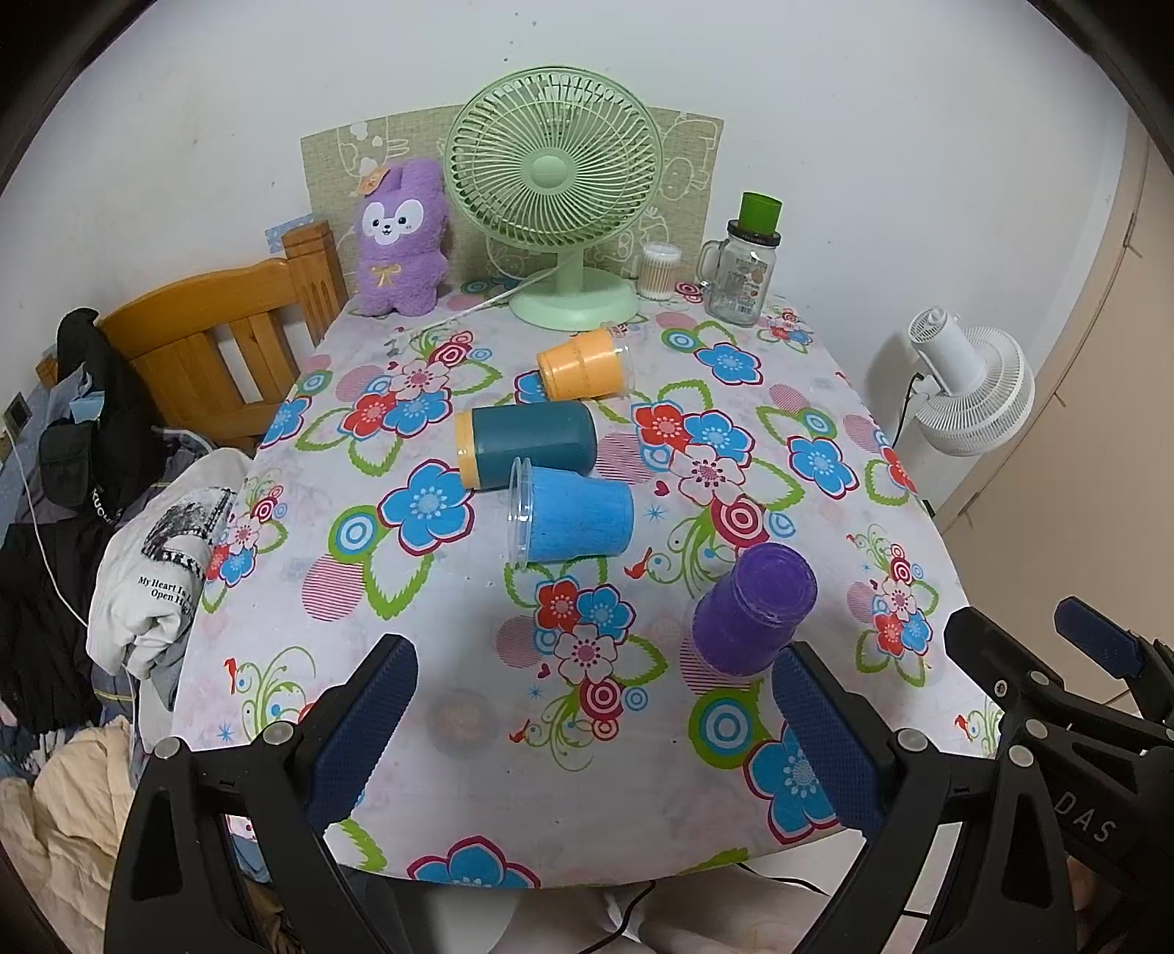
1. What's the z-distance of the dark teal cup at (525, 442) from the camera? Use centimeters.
About 34.0 centimeters
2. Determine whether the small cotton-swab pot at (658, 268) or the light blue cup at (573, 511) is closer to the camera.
The light blue cup
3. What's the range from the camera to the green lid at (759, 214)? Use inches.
About 17.6 inches
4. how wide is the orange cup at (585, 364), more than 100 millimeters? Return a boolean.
False
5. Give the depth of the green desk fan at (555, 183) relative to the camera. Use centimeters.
About 34.6 centimeters
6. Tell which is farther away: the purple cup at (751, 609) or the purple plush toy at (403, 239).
The purple plush toy
